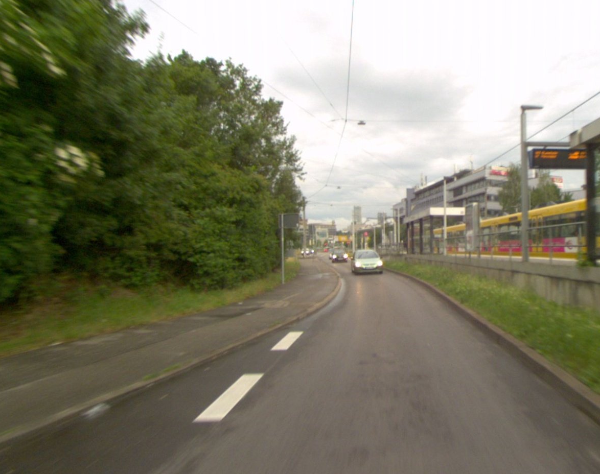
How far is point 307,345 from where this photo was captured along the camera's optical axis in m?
8.33

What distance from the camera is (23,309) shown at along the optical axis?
8989 millimetres

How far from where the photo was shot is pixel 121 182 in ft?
39.8

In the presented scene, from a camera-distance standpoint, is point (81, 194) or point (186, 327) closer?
point (81, 194)

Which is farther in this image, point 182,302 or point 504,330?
point 182,302

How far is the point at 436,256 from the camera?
78.8 ft

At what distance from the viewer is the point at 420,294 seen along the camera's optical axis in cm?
1517

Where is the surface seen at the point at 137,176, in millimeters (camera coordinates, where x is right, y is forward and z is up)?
(-3342, 11086, 1275)

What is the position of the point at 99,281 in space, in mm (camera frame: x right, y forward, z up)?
(-4329, 11680, -1020)

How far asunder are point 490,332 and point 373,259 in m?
20.3

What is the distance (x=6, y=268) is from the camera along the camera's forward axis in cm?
760

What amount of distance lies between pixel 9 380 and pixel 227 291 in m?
8.53

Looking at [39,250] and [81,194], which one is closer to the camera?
[39,250]

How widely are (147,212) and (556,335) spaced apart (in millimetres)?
9077

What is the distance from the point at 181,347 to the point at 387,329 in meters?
3.85

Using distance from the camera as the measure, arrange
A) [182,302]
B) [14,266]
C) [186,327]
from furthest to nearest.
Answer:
[182,302] > [186,327] > [14,266]

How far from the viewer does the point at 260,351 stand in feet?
26.2

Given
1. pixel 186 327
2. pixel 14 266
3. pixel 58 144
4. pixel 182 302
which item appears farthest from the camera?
pixel 182 302

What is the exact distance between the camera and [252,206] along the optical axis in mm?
15761

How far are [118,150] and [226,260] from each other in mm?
5666

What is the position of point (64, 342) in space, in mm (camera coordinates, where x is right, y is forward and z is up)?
(-3578, 8256, -1695)

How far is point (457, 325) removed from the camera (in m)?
9.18

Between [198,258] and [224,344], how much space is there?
17.8ft
